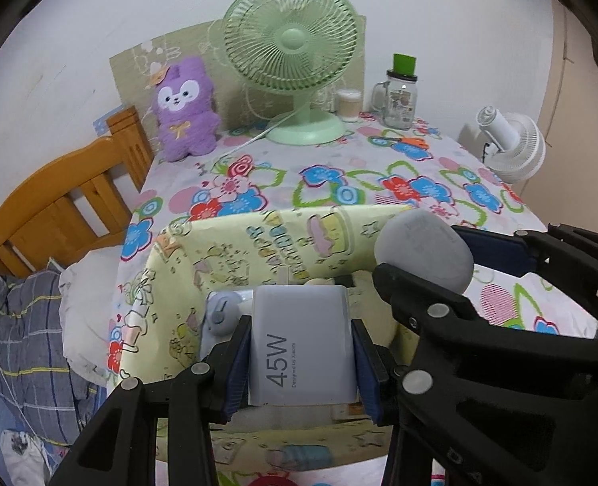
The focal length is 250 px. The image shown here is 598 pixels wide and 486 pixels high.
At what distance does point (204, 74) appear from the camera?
0.386 meters

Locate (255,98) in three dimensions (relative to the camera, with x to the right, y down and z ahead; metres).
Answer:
(-0.101, -0.343, 0.503)

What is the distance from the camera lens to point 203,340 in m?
0.195

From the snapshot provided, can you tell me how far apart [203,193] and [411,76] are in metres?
0.492

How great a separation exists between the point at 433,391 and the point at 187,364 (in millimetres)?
176

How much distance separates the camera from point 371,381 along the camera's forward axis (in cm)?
7.0

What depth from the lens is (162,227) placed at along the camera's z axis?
31.8 centimetres

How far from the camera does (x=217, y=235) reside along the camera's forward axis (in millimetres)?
173

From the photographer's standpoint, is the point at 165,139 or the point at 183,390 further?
the point at 165,139

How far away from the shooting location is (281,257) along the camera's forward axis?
0.194m

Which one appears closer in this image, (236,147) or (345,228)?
(345,228)

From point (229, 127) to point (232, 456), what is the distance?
0.609 m

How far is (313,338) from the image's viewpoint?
0.319ft

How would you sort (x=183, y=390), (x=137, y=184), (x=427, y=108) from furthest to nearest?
1. (x=427, y=108)
2. (x=137, y=184)
3. (x=183, y=390)

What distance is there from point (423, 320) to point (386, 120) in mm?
562

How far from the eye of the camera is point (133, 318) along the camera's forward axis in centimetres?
11.9

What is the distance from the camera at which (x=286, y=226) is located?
175mm

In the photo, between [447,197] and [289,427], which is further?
[447,197]

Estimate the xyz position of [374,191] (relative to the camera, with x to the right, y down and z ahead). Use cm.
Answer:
(10.7, -7.5, 33.5)

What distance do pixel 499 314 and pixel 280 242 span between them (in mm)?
254

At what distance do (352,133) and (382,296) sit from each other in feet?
1.508

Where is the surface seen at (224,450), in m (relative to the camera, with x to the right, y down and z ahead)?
(-0.033, 0.090, 0.075)

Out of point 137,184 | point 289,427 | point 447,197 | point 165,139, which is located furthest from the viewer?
point 137,184
